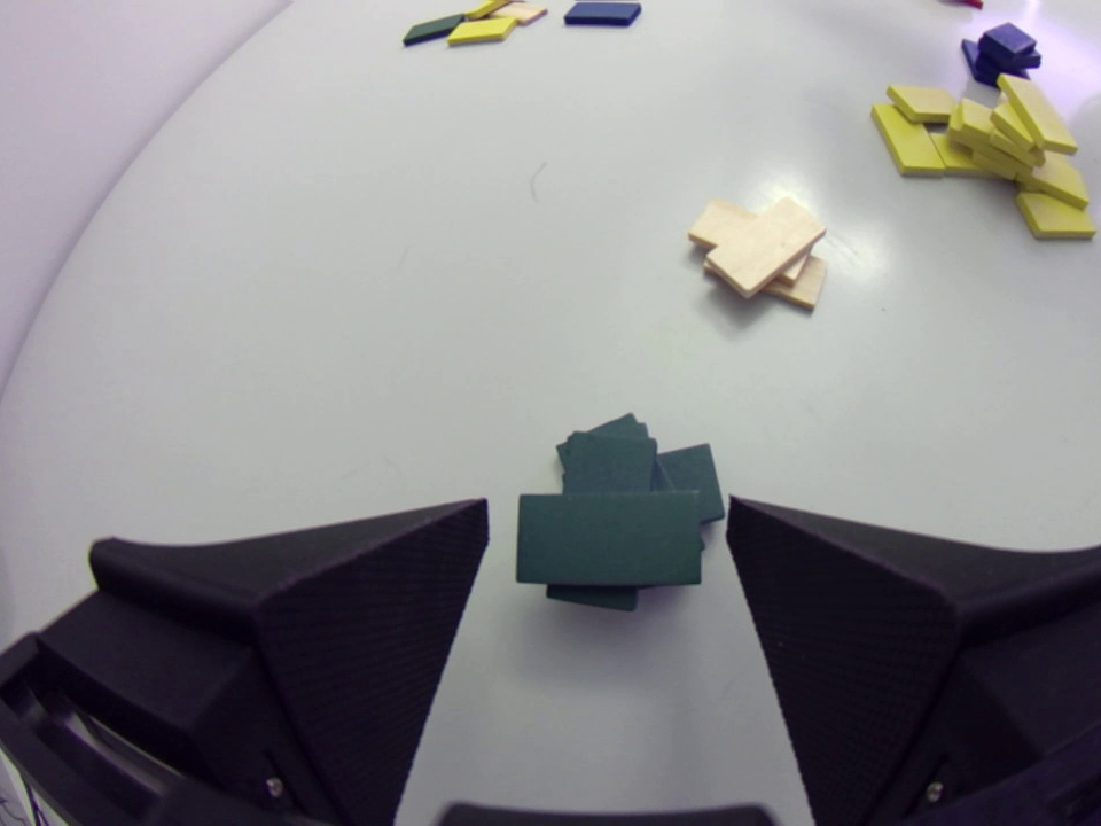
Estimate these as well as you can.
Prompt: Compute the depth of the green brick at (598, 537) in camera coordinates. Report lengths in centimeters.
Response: About 11.8 cm.

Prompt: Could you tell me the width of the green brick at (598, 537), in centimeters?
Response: 2.2 cm or so.

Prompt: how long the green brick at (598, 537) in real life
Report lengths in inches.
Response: I make the green brick at (598, 537) about 1.7 in.

